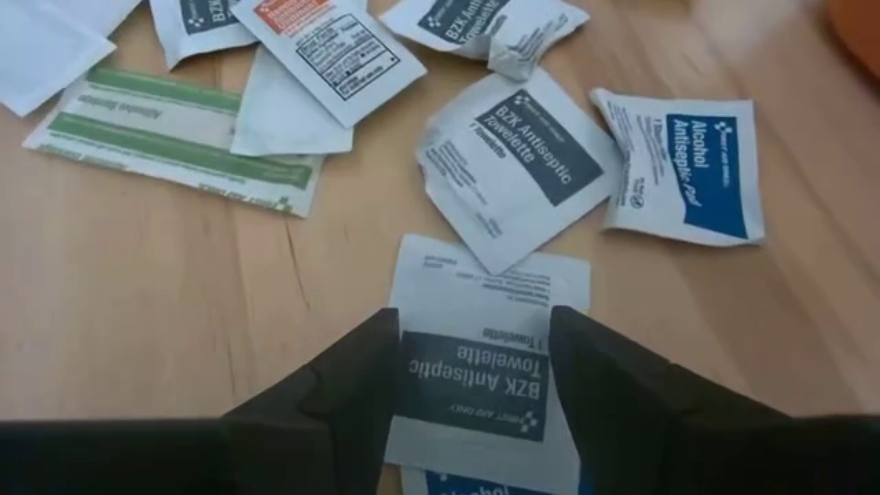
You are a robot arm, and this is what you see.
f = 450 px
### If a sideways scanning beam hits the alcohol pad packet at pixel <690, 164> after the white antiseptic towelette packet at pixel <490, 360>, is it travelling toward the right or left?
right

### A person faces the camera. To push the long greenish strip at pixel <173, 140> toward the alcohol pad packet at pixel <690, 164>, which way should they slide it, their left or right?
left

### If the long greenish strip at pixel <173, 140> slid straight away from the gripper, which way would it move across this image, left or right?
left

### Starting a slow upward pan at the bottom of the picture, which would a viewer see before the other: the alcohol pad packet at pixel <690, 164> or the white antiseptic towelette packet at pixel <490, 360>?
the white antiseptic towelette packet

